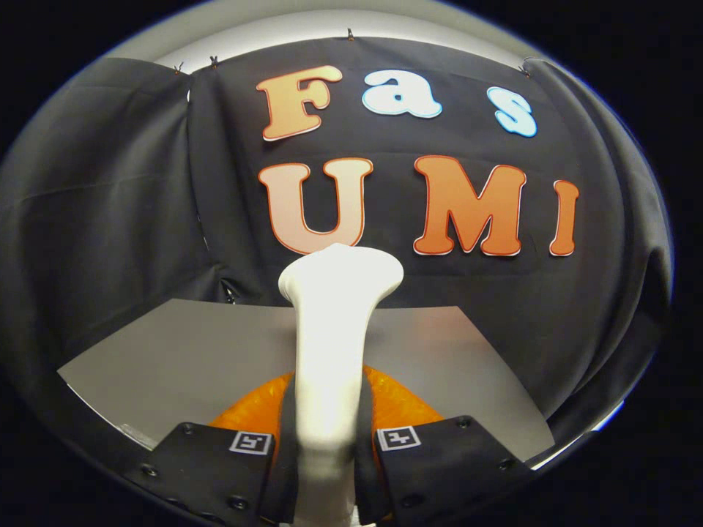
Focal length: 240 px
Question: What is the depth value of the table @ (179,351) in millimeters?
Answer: 211 mm

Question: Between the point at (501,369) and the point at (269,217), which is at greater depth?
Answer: the point at (269,217)

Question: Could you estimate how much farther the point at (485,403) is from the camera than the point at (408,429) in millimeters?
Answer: 82 mm

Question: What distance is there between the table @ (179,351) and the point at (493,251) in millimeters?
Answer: 778 mm

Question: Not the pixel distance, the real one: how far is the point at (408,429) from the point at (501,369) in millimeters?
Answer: 194 mm

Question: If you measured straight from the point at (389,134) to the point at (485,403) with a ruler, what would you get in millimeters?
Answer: 699 mm

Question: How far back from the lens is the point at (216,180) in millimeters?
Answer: 652 mm

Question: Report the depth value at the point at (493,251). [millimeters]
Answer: 636 mm

